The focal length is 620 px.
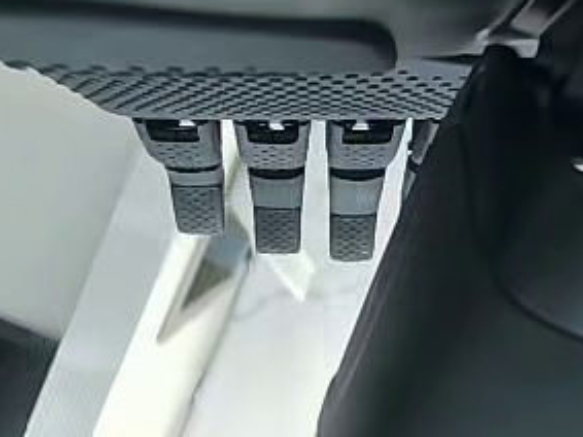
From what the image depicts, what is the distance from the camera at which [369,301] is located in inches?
2.68

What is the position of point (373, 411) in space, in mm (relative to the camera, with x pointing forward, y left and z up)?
(63, -9, -20)

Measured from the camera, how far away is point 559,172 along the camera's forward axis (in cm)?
5.0

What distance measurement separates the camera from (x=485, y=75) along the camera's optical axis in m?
0.060

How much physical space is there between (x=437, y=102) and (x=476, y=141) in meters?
0.054

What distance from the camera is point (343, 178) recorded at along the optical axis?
0.173 meters

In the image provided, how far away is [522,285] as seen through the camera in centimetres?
5.3

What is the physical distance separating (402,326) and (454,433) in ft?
0.037

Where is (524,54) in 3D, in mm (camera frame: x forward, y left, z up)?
(59, -22, 16)

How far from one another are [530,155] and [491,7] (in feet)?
0.051

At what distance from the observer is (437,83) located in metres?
0.098

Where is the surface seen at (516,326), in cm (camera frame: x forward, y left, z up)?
(5.4, -2.0, -1.0)

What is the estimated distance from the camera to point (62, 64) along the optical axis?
0.071 m

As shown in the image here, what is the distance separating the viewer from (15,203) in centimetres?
39.4

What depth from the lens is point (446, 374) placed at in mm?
58
